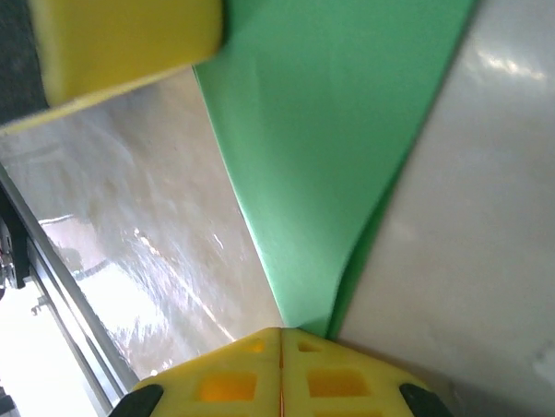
- Is the separation between the point at (70, 17) and the camera under 0.1m? Return a boolean.
- True
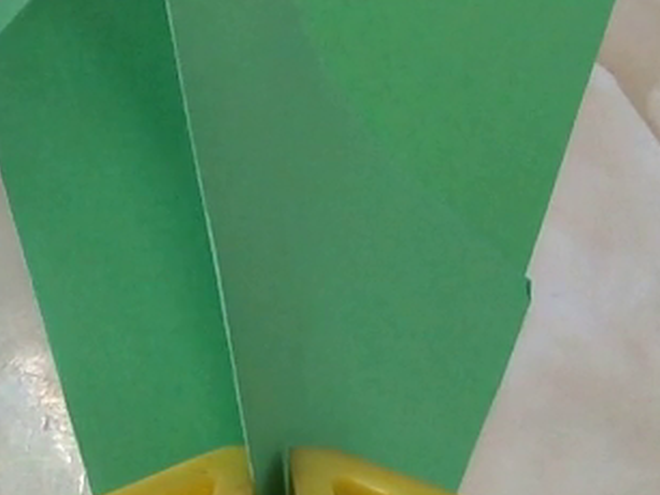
- Is the separation between the point at (22, 418) and the camera under 0.05m? Return a boolean.
- False
